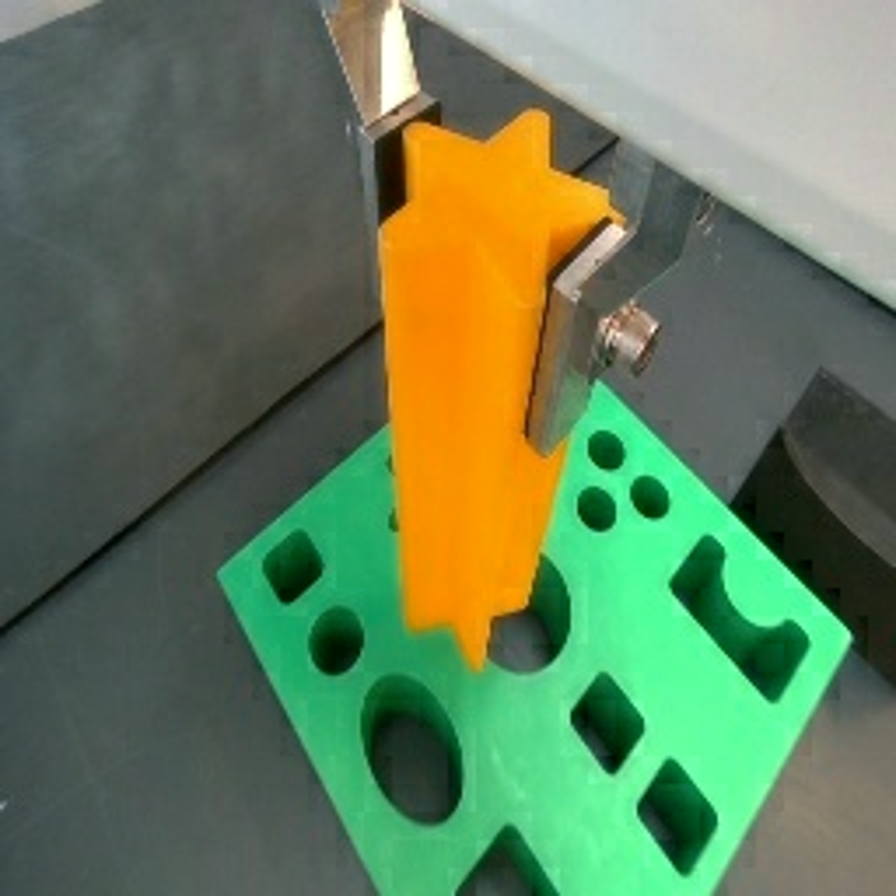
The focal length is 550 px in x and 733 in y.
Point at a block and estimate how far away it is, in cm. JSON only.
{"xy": [684, 666], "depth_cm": 26.3}
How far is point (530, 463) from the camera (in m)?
0.15
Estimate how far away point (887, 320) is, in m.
0.44
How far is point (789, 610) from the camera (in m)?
0.28
